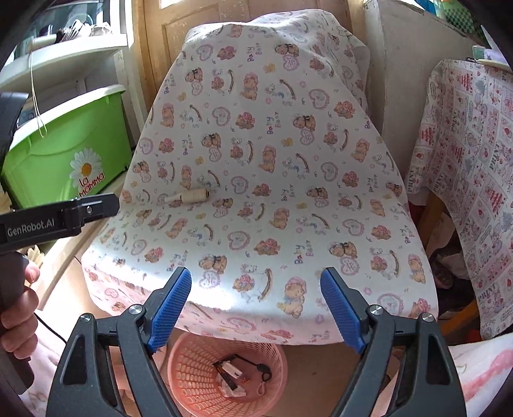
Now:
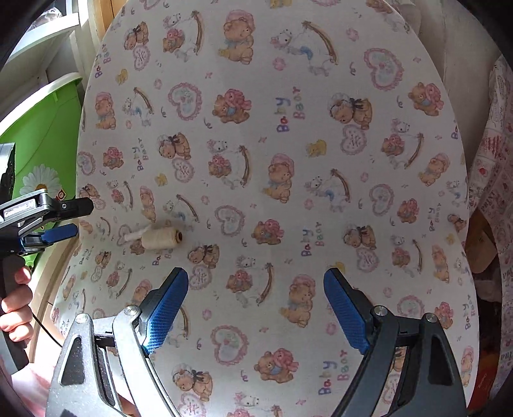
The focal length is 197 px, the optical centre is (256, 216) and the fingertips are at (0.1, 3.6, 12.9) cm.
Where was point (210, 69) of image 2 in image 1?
[235, 101]
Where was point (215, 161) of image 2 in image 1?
[234, 149]
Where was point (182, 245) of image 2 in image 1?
[208, 200]
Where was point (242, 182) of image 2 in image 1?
[248, 161]
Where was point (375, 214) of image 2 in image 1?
[326, 180]
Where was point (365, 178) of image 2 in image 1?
[316, 158]
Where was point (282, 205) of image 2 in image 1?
[270, 174]
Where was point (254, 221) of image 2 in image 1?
[254, 185]
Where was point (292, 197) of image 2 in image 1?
[275, 170]
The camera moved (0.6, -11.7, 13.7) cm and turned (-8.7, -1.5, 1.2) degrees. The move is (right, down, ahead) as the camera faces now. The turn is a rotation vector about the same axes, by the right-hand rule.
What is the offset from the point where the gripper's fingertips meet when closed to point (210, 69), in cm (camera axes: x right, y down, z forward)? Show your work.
Same point in image 1: (235, 101)
Lens distortion: too large to triangulate
Depth ≈ 12.3 cm
Right of the camera ≈ -3.7 cm
Down from the camera ≈ -11.8 cm
From the fingertips = (right, down, depth) − fingertips = (-3.7, -11.8, 12.3) − (0.1, 3.6, 12.9) = (-3.8, -15.4, -0.6) cm
Between the fingers? no
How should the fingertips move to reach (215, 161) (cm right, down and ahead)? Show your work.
Same point in image 1: (234, 149)
Lens distortion: small
Without the rotation = (234, 149) rotated by (8.7, 1.5, -1.2) degrees = (236, 114)
Shift in y = 114 − 161 = -47 px
Pixels from centre = 114 − 216 = -102 px
Depth = (focal length × move down − pixels from centre × move ahead) ÷ shift = (197 × (-11.7) − (-102) × 13.7) ÷ (-47) = (-2304.9 − (-1397.4)) ÷ (-47) = -907.5 ÷ (-47) = 19.3 cm
Right of the camera ≈ -4.1 cm
Down from the camera ≈ -5.6 cm
From the fingertips = (right, down, depth) − fingertips = (-4.1, -5.6, 19.3) − (0.1, 3.6, 12.9) = (-4.2, -9.2, 6.4) cm
Between the fingers? no
